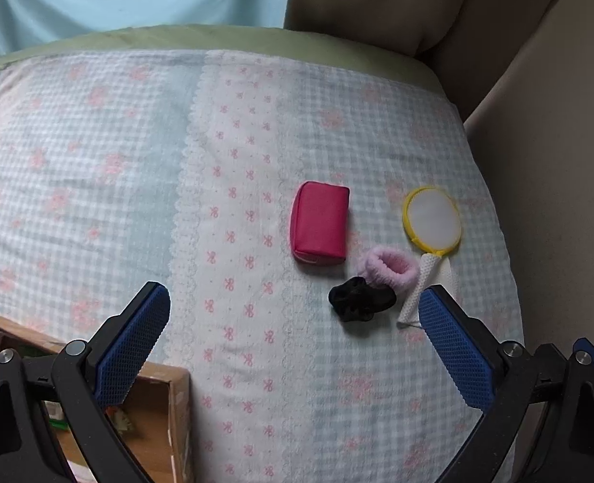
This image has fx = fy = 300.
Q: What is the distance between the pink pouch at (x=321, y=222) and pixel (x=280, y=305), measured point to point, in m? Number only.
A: 0.113
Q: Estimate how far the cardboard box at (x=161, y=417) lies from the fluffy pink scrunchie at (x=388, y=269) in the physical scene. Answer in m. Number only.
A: 0.330
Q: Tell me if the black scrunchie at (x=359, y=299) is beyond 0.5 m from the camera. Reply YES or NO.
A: NO
